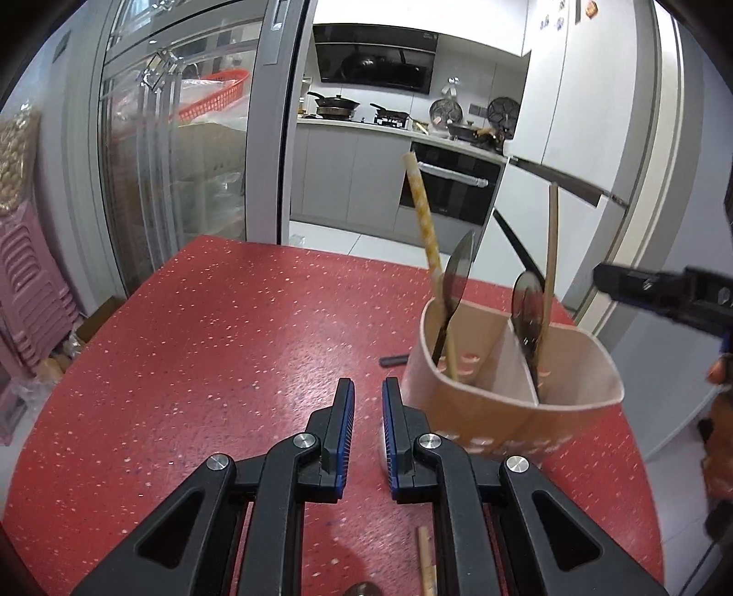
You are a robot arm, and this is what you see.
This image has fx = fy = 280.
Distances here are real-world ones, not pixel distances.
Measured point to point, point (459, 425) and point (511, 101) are 2422 millimeters apart.
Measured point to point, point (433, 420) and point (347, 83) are 2446 millimeters apart.
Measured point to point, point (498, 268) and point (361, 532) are 1054 millimeters apart.
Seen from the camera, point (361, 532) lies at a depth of 164 millimeters.
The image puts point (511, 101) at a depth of 1519 millimeters.
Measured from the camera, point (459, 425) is 143 millimeters away.
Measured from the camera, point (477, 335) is 190 millimeters away.
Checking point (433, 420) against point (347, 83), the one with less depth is point (433, 420).
